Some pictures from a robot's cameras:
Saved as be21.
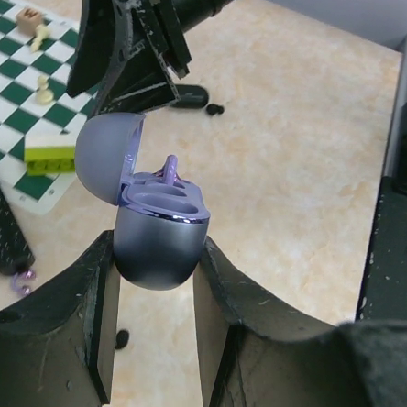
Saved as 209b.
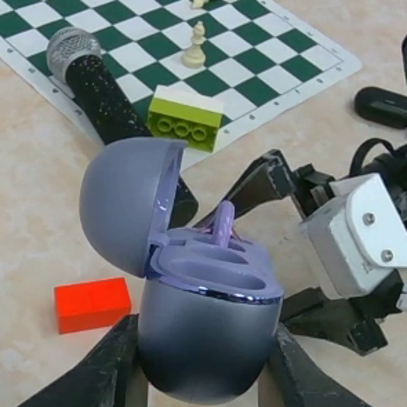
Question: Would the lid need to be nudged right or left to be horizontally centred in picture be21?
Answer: right

